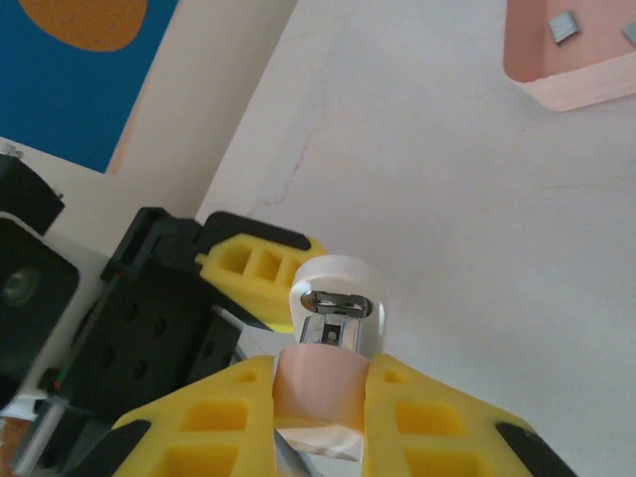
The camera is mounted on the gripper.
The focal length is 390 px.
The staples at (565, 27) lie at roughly 9.5 inches from the camera.
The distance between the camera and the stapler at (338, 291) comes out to 3.9 inches.
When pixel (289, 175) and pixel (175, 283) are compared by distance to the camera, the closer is pixel (175, 283).
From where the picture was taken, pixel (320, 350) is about 3.3 inches away.
